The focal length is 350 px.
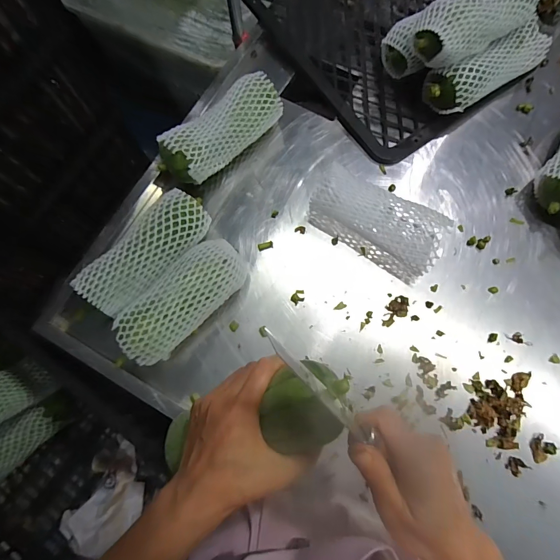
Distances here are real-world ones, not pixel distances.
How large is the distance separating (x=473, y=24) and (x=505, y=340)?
0.413 m

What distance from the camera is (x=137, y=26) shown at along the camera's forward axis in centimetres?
109.5

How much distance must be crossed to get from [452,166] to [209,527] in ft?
1.814

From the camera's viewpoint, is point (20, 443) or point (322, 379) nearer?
point (322, 379)

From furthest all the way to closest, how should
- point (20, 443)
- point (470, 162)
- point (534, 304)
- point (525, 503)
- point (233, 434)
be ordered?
point (20, 443) → point (470, 162) → point (534, 304) → point (525, 503) → point (233, 434)

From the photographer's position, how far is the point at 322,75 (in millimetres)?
564

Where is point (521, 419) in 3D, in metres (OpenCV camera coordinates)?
(0.307, 0.178, 0.448)

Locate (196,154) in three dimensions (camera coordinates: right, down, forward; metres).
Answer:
(-0.110, -0.167, 0.465)

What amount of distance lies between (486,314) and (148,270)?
458 mm

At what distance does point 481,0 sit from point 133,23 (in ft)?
3.498

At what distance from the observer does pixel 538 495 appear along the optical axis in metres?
0.425

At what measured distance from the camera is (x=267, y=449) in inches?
10.54

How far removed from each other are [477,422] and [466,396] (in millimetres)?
34

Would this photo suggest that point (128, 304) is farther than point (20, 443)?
No

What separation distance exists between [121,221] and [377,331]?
393mm

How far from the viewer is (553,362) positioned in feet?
1.522

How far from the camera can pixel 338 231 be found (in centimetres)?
51.8

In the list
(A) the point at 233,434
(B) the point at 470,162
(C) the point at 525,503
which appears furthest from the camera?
(B) the point at 470,162

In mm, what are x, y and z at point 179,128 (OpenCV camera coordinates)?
(-136, -206, 477)

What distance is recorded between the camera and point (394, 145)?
549 millimetres

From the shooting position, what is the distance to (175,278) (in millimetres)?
426

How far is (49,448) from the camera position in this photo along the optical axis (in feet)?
2.182
